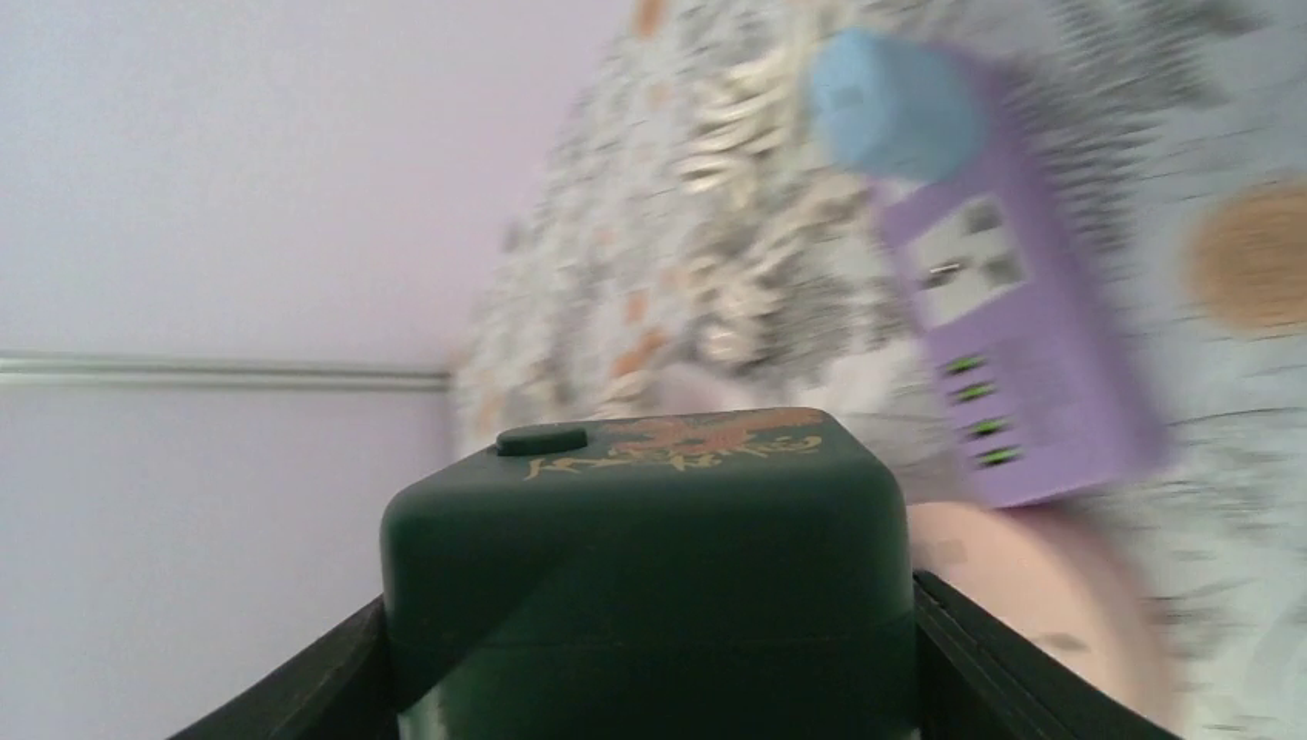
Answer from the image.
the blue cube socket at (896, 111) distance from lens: 191 mm.
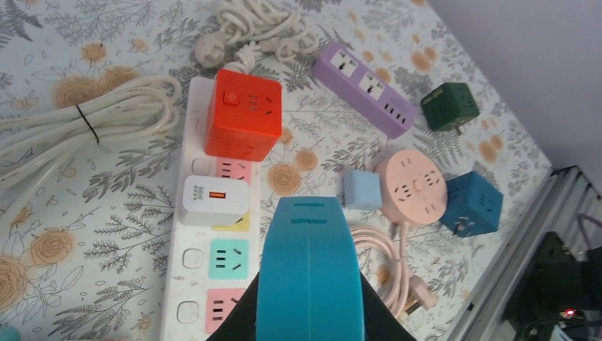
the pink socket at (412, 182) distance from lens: 395 mm.
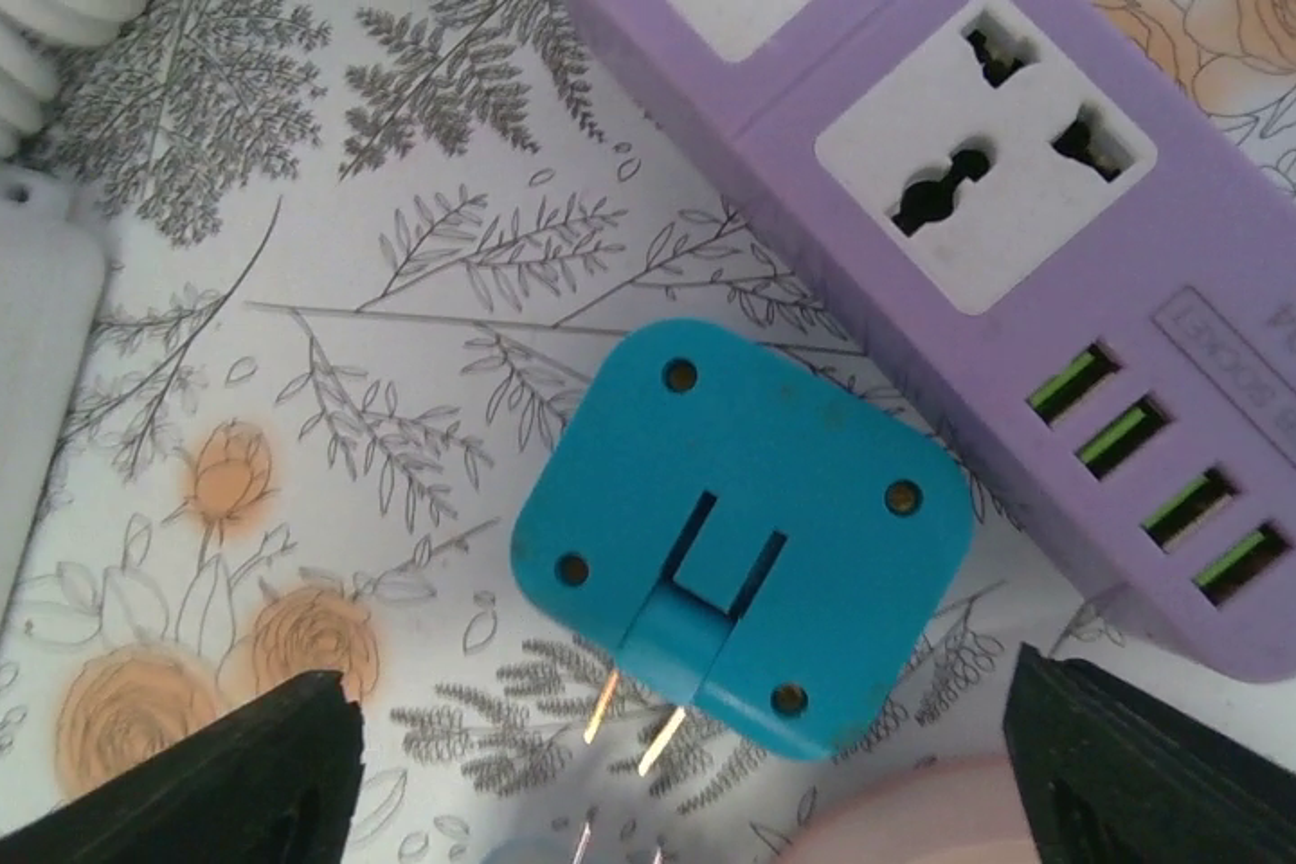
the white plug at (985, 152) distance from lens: 108 mm.
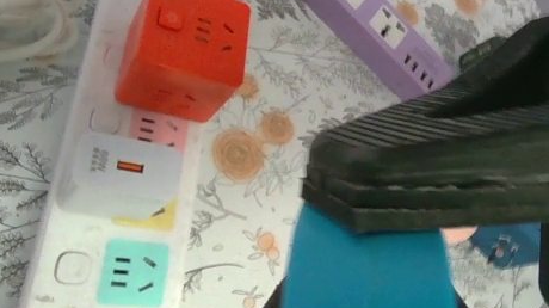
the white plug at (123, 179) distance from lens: 248 mm.
